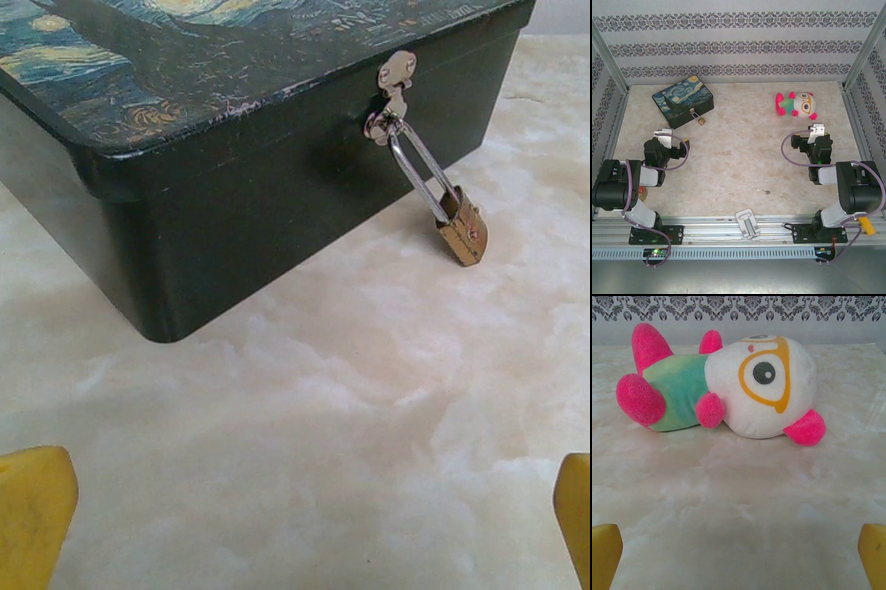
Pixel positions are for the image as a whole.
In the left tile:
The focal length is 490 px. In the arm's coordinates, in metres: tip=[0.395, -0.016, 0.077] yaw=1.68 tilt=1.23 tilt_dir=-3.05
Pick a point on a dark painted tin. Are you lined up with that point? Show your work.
Dark painted tin: at (235, 185)
Where the gripper would land if it went straight down: (299, 570)
Error right in the image ≈ -0.028 m
Error up in the image ≈ 0.102 m
Image right, in the arm's axes = (cos(yaw), sin(yaw)) = (cos(1.68), sin(1.68)) = (-0.109, 0.994)
Image up, in the arm's axes = (-sin(yaw), cos(yaw)) = (-0.994, -0.109)
Move = error right * image right + error up * image up = -0.028 * (-0.109, 0.994) + 0.102 * (-0.994, -0.109) = (-0.098, -0.039) m
New position = tip + move = (0.395, -0.016) + (-0.098, -0.039) = (0.297, -0.055) m
Distance to move = sqrt((-0.098)^2 + (-0.039)^2) = 0.105 m
Lined up (within 0.02 m)? 0.105 >= 0.02, so no
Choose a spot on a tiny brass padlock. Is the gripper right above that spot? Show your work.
Tiny brass padlock: at (463, 224)
Where the gripper would land if it went straight down: (299, 570)
Error right in the image ≈ 0.069 m
Error up in the image ≈ 0.137 m
Image right, in the arm's axes = (cos(yaw), sin(yaw)) = (cos(1.68), sin(1.68)) = (-0.109, 0.994)
Image up, in the arm's axes = (-sin(yaw), cos(yaw)) = (-0.994, -0.109)
Move = error right * image right + error up * image up = 0.069 * (-0.109, 0.994) + 0.137 * (-0.994, -0.109) = (-0.144, 0.054) m
New position = tip + move = (0.395, -0.016) + (-0.144, 0.054) = (0.251, 0.038) m
Distance to move = sqrt((-0.144)^2 + 0.054^2) = 0.154 m
Lined up (within 0.02 m)? 0.154 >= 0.02, so no
